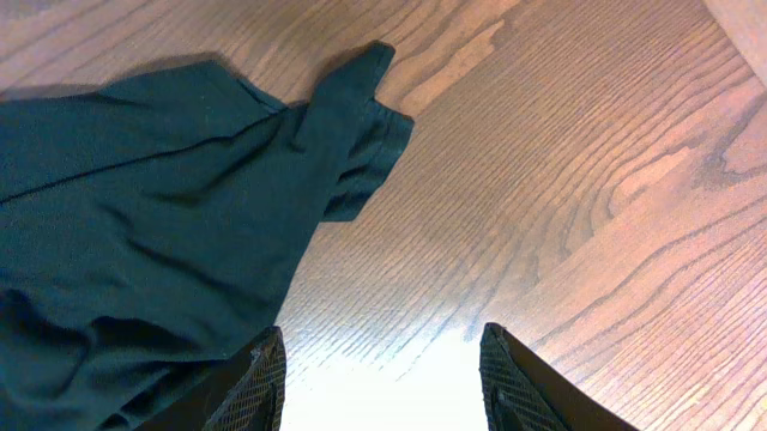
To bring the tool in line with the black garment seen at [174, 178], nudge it left.
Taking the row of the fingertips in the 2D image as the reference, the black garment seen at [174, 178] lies above it.
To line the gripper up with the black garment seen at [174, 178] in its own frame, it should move 16.8 cm left and 3.3 cm down.
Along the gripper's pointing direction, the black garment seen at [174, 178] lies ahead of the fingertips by 22.3 cm.
